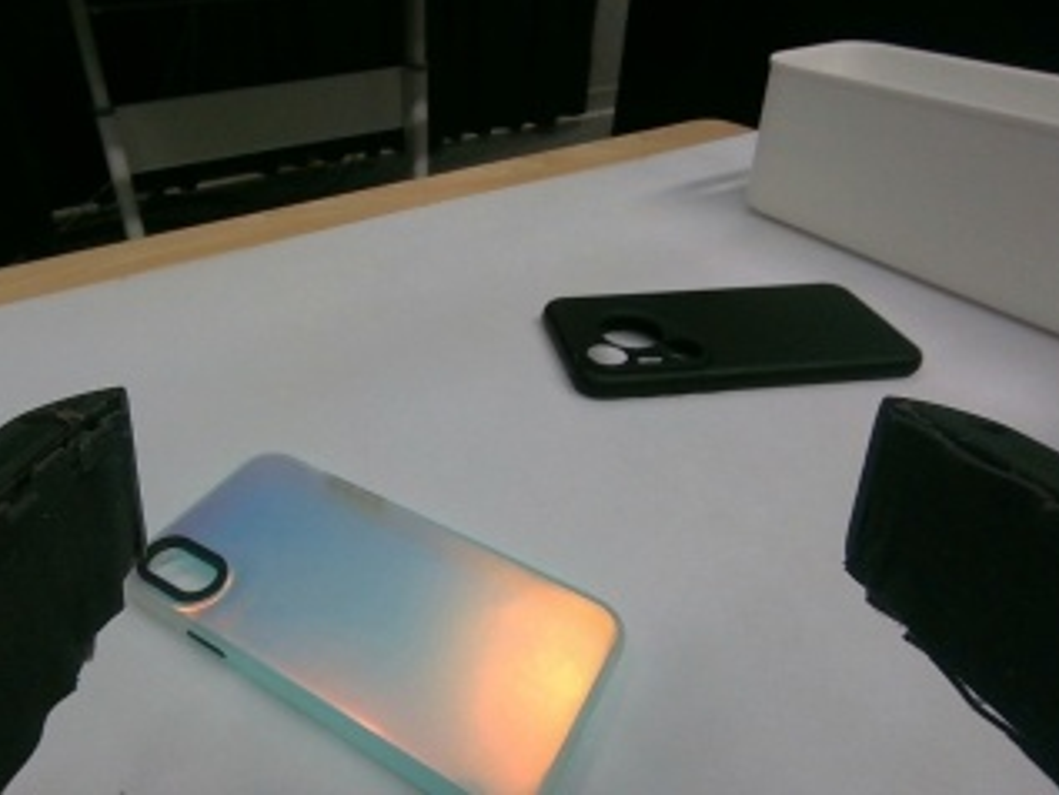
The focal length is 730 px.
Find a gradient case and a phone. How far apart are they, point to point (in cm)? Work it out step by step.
Gradient case: at (435, 649), depth ≈ 21.4 cm
Phone: at (709, 339), depth ≈ 33.7 cm
Gap across the image ≈ 16.4 cm
Depth gap = 33.7 - 21.4 = 12.3 cm
Distance = sqrt(gap across the image^2 + depth gap^2) = sqrt(16.4^2 + 12.3^2) = 20.5 cm
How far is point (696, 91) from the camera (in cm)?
136.4
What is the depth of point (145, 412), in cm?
31.1
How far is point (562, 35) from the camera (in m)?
2.546
